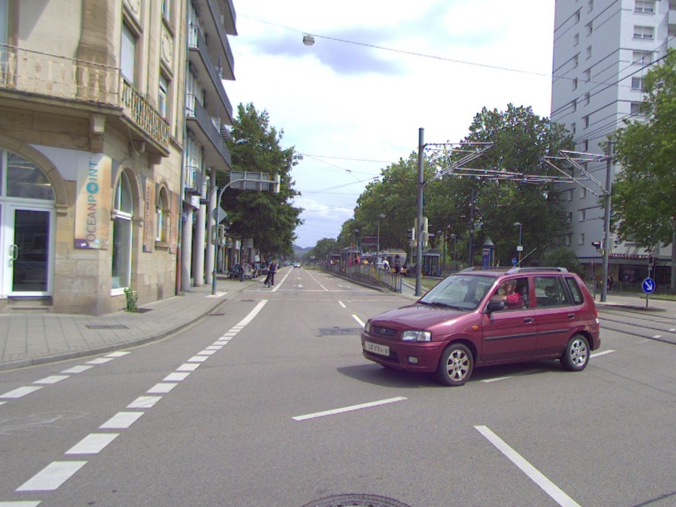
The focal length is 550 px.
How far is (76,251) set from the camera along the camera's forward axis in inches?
525

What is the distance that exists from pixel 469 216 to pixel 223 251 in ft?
103

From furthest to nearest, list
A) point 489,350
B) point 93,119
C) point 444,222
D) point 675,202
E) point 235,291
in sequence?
point 444,222 → point 675,202 → point 235,291 → point 93,119 → point 489,350

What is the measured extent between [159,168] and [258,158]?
23206mm

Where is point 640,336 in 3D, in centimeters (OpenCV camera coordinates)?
(671, 175, 1181)

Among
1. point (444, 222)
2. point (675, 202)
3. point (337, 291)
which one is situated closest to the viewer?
point (337, 291)

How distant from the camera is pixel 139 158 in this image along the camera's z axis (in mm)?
17023

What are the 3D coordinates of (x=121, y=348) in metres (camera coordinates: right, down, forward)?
(-3.65, 1.55, 9.46)

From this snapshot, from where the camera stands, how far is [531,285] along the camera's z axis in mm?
8380

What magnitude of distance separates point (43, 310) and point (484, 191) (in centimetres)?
6281

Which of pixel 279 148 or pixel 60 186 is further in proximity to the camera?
pixel 279 148

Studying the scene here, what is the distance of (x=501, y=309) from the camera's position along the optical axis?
7514mm

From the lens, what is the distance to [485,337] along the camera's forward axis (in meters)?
7.40

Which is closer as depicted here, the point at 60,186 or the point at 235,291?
the point at 60,186

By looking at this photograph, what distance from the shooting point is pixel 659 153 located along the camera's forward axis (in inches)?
1719

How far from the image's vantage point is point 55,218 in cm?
1313

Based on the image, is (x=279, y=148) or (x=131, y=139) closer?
(x=131, y=139)

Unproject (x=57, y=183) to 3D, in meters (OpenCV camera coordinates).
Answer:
(-6.49, -1.55, 13.12)

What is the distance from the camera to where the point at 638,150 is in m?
49.1

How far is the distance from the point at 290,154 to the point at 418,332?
127 feet

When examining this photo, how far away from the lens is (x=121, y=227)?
16.7 m

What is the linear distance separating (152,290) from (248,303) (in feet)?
10.7

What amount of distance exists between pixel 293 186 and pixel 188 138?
19.9 metres
